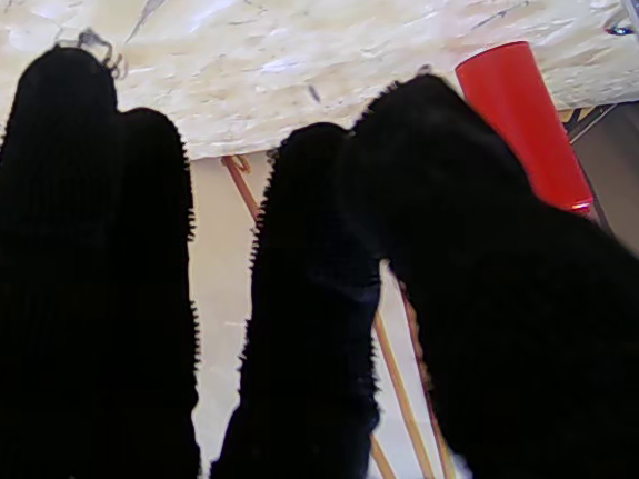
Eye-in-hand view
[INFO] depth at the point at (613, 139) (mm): 827
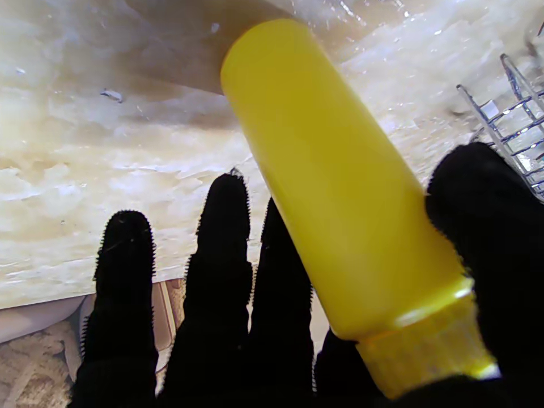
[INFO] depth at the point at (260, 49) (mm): 107
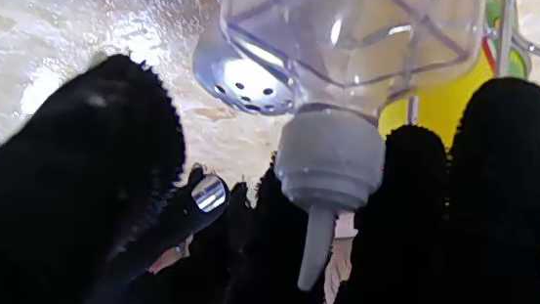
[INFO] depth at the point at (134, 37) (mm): 378
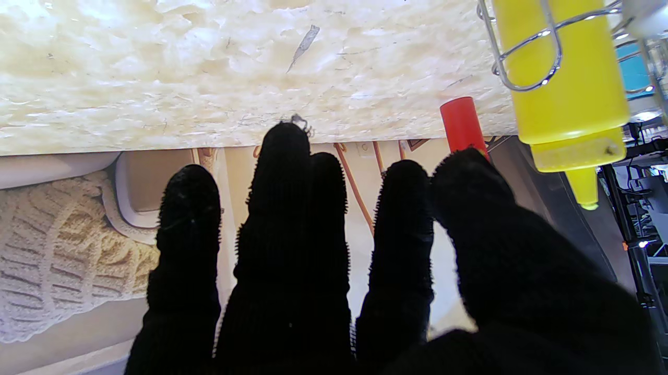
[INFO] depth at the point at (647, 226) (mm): 740
